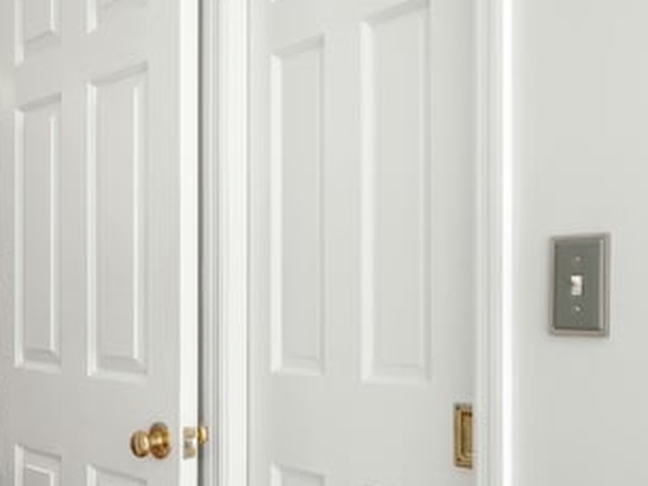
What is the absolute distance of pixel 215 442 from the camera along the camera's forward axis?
59.3 inches

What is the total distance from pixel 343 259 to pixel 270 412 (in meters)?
0.34

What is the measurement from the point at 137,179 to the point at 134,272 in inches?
6.9

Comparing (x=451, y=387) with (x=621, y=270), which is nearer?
(x=621, y=270)

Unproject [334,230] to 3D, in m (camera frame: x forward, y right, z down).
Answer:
(1.34, 0.02, -0.02)

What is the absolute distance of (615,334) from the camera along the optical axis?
3.00 ft

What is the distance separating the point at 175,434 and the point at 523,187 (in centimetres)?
78

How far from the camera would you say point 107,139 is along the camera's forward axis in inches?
65.9

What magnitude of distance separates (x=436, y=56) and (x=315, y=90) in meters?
0.28

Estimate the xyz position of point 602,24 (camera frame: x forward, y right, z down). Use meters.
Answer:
(0.95, 0.33, -0.26)

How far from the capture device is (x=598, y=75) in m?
0.95

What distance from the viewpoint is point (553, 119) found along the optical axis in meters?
1.00

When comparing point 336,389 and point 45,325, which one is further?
point 45,325

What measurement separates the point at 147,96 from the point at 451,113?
2.09ft

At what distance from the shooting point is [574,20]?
38.7 inches

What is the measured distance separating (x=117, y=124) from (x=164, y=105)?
18 centimetres

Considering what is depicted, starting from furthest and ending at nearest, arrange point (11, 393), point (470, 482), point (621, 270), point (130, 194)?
point (11, 393)
point (130, 194)
point (470, 482)
point (621, 270)

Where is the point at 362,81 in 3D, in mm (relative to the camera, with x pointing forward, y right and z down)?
(1303, 64, -254)

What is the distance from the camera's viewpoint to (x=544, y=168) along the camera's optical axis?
3.30 ft

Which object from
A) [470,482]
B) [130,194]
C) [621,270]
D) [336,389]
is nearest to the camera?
[621,270]

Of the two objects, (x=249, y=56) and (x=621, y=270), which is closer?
(x=621, y=270)

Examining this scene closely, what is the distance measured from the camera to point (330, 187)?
1.35 m

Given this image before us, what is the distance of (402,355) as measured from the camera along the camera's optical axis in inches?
48.4
